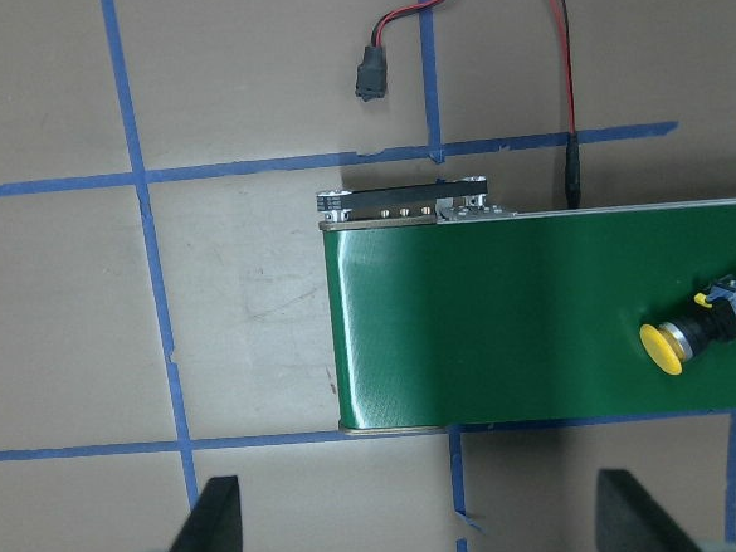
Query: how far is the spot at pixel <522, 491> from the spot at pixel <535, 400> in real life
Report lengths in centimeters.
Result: 14.4 cm.
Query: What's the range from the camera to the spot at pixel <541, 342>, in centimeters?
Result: 41.3 cm.
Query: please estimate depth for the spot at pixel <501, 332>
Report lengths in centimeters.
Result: 41.2 cm.
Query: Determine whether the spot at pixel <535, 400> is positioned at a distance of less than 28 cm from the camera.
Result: No.
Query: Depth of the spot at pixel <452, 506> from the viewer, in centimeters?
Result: 52.9 cm.
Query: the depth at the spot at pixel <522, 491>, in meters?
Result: 0.522 m.
